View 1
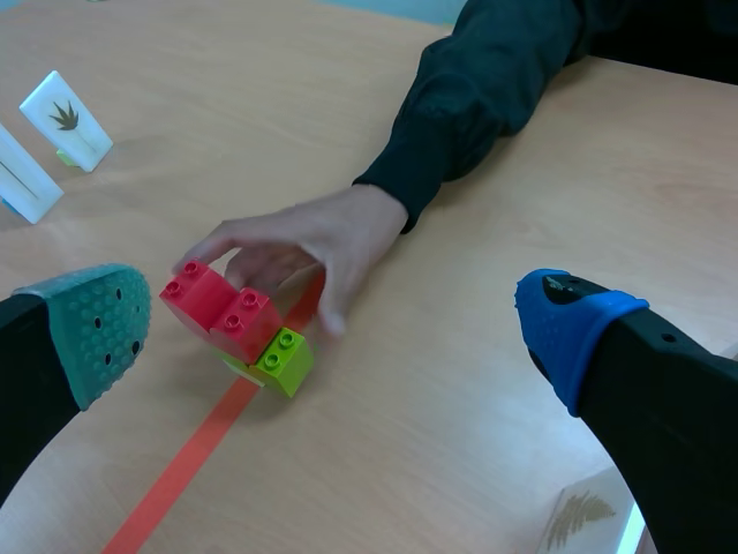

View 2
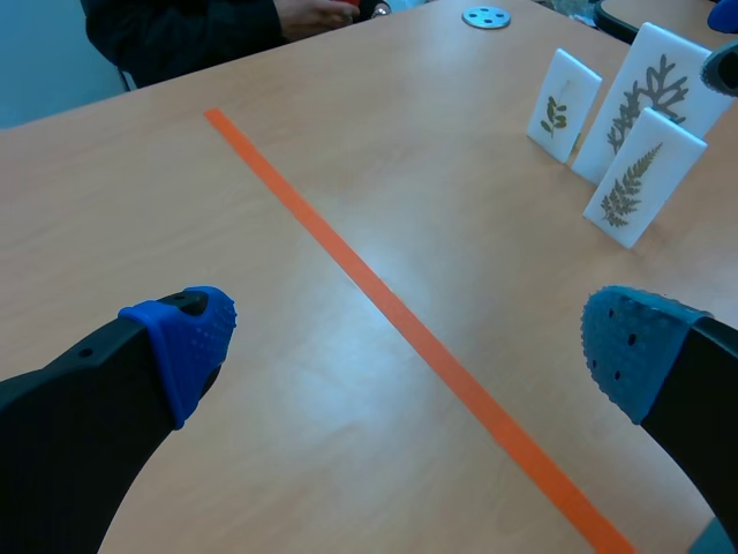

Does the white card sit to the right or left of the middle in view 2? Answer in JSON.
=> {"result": "right"}
